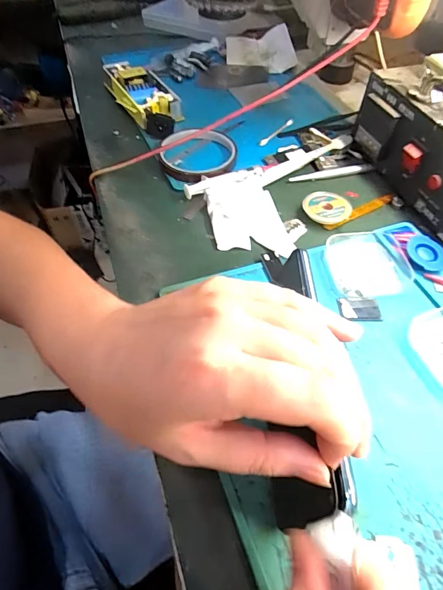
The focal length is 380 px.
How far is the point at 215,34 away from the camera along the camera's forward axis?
1.865ft

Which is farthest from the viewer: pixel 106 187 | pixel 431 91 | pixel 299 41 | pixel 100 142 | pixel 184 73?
pixel 299 41

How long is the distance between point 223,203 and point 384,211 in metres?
0.161

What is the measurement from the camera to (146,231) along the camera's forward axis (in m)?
0.354

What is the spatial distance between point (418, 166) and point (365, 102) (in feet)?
0.328

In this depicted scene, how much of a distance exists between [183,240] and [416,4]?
0.849 feet

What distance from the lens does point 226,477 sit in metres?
0.224

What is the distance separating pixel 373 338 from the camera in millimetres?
285

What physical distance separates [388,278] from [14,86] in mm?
986

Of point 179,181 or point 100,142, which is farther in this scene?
point 100,142

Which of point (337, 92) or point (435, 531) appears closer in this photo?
point (435, 531)

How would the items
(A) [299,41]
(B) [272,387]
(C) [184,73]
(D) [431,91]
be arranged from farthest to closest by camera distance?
(A) [299,41], (C) [184,73], (D) [431,91], (B) [272,387]

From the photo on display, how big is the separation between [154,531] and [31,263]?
33.1 centimetres

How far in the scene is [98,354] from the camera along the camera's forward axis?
0.570 ft

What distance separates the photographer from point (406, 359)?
0.901 feet

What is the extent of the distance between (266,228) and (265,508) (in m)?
0.235

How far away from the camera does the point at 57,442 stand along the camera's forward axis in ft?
1.406

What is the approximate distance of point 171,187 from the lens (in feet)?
1.298

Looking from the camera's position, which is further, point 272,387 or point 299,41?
point 299,41

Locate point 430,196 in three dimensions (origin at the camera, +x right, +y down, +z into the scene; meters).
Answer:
(0.190, -0.089, 0.341)

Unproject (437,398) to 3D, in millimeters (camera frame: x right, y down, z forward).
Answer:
(148, 71, 257)

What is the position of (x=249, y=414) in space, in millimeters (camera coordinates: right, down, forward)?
(11, 45, 142)

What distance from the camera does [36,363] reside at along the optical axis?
3.955 feet
